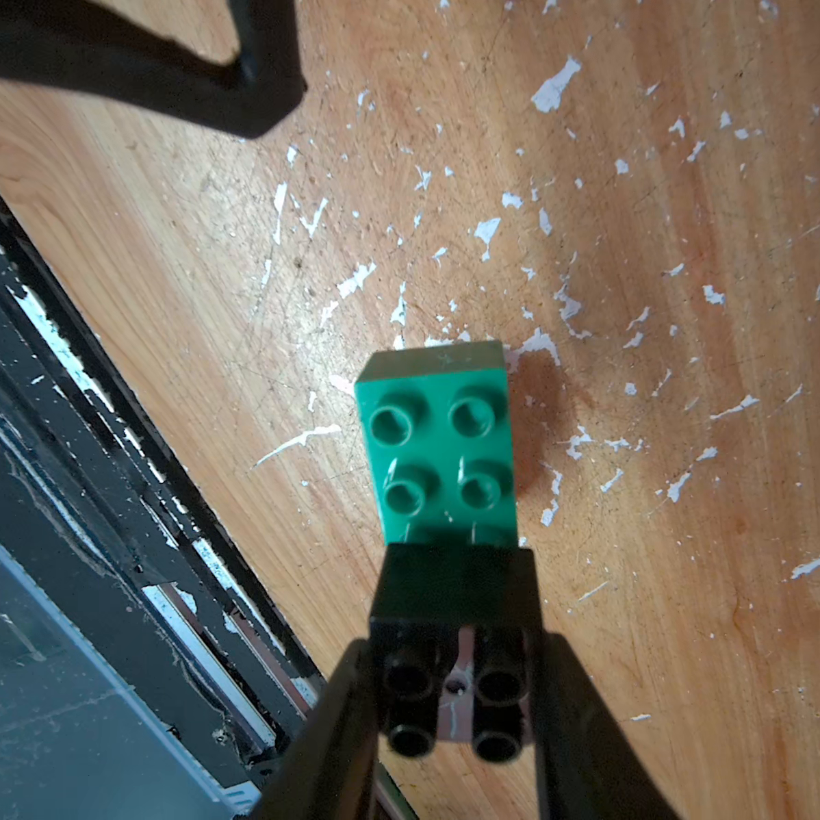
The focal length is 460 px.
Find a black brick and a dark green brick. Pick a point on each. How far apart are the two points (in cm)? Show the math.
Black brick: pixel (454, 588), depth ≈ 8.9 cm
Dark green brick: pixel (439, 441), depth ≈ 9.4 cm
Difference in the image plane ≈ 2.6 cm
Depth difference = 9.4 - 8.9 = 0.5 cm
Distance = √(difference in the image plane² + depth difference²) = √(2.6² + 0.5²) = 2.6 cm
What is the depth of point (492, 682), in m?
0.082
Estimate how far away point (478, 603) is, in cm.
8.6
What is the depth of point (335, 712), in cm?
7.1
